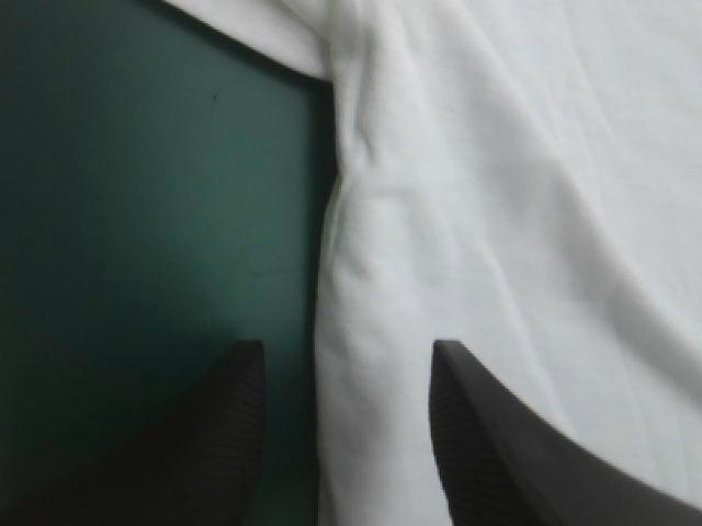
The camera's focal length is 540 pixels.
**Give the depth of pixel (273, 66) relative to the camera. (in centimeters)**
16 centimeters

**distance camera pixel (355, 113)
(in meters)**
0.16 meters

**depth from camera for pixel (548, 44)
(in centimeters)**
19 centimeters

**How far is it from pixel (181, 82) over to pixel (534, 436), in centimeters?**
12 centimeters

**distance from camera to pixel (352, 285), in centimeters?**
15 centimeters

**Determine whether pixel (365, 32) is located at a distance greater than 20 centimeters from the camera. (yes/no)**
no

